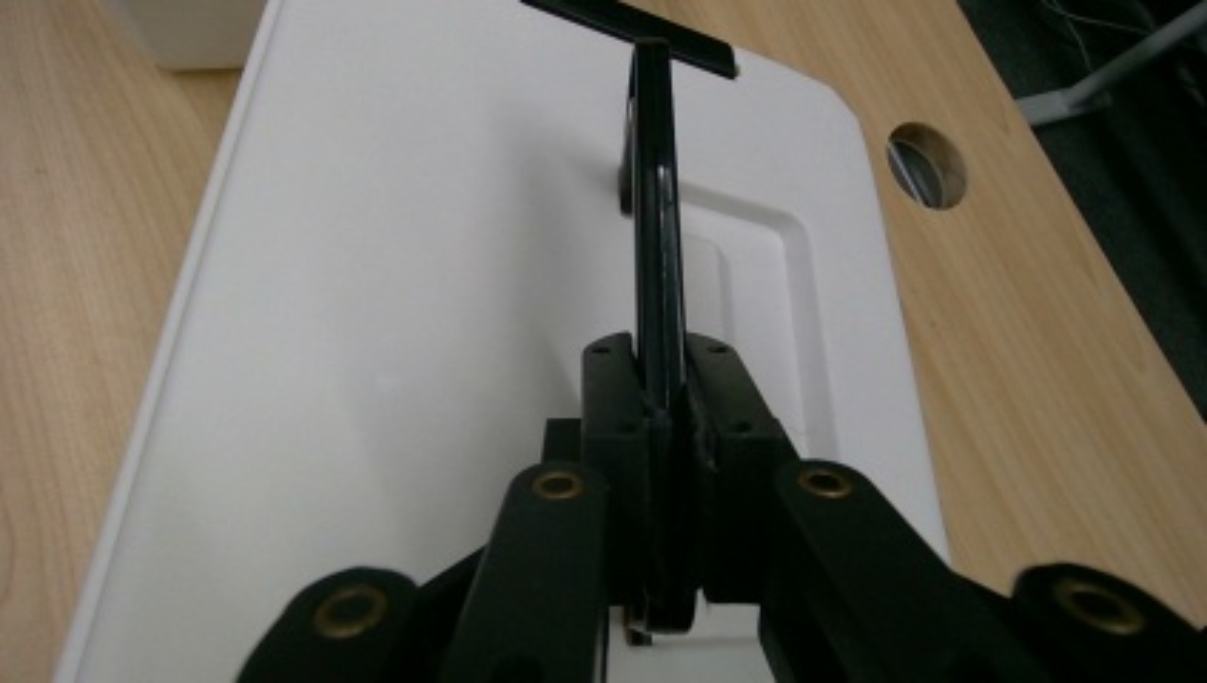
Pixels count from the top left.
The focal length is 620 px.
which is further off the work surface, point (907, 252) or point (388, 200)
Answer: point (388, 200)
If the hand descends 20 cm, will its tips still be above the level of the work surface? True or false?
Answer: false
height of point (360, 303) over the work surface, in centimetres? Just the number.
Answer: 5.4
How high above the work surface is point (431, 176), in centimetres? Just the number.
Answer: 4.9
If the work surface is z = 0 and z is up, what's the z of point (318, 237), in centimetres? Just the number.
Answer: 5.5
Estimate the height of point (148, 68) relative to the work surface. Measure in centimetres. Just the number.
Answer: 0.0
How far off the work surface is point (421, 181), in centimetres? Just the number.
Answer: 4.9
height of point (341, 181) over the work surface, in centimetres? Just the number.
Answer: 5.3
